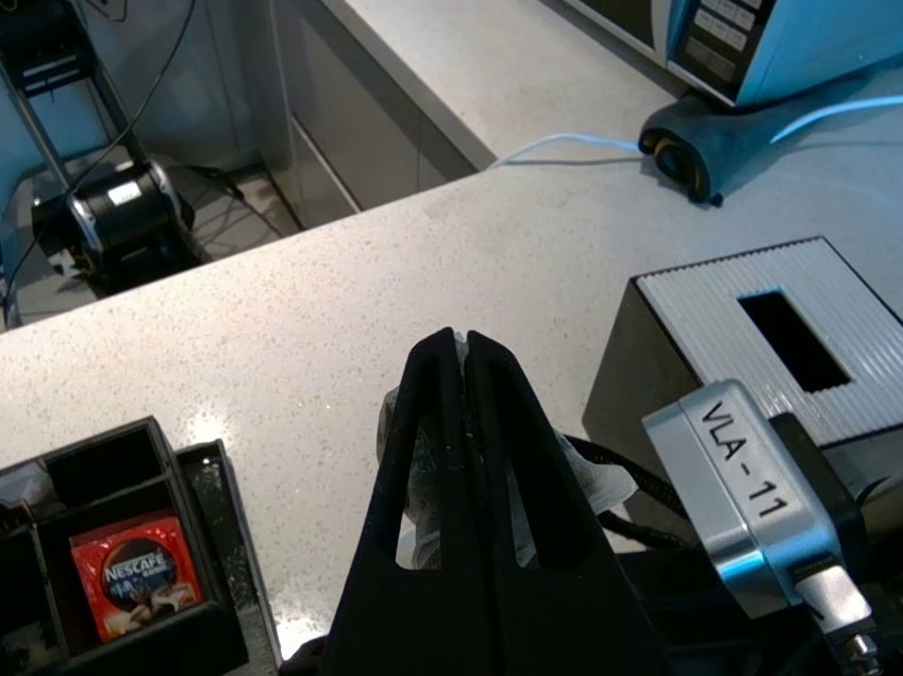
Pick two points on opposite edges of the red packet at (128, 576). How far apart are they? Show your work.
Physical size ≈ 6.4 cm
Edge pixels: (85, 591), (191, 555)
Size in the image = √((191 − 85)² + (591 − 555)²) = 112 px
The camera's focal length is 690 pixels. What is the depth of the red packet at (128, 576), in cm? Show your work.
Distance = focal length × physical size / size in the image = 690 × 6.4 / 112 = 39.4 cm
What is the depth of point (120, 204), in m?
1.215
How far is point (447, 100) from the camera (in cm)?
75.9
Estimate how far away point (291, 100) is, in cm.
139.1
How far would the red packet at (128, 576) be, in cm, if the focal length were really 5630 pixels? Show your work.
Distance = focal length × physical size / size in the image = 5630 × 6.4 / 112 = 321.7 cm
